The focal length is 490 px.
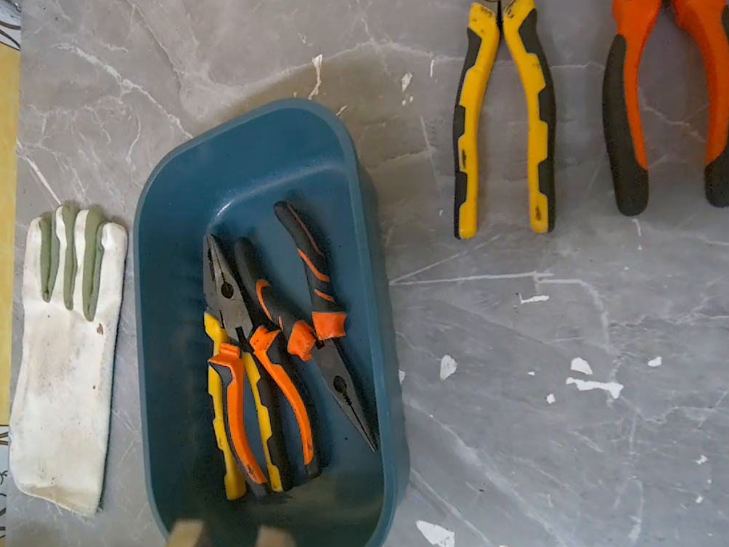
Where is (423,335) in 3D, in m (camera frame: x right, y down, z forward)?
(0.033, 0.035, 0.300)

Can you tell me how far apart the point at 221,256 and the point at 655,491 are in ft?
0.88

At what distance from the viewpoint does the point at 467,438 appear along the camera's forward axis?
0.929ft

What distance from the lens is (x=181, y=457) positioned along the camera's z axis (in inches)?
11.89

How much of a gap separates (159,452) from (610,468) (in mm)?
250

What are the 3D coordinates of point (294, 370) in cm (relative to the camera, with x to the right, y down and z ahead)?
(-4.7, 5.9, 31.4)

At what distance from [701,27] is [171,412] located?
13.31 inches

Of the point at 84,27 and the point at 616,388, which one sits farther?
the point at 84,27

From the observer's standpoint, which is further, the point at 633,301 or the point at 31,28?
the point at 31,28

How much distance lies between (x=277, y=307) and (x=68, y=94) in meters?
0.34

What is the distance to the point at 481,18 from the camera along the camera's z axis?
298mm

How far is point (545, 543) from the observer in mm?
263

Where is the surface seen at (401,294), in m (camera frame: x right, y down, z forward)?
(0.021, 0.013, 0.309)

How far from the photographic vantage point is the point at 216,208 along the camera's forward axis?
35.0 cm

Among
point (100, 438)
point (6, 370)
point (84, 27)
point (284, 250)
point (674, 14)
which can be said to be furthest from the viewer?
point (6, 370)

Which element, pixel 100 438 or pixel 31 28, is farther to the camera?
pixel 31 28

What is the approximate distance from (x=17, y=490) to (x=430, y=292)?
1.438 ft

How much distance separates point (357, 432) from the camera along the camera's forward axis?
299 mm

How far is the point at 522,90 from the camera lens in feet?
0.99

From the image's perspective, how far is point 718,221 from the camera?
26.2 cm

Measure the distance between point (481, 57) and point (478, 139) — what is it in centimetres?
4.0

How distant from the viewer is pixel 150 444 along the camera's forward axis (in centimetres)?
28.4

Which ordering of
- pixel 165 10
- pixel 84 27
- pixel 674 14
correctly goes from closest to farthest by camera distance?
pixel 674 14 < pixel 165 10 < pixel 84 27
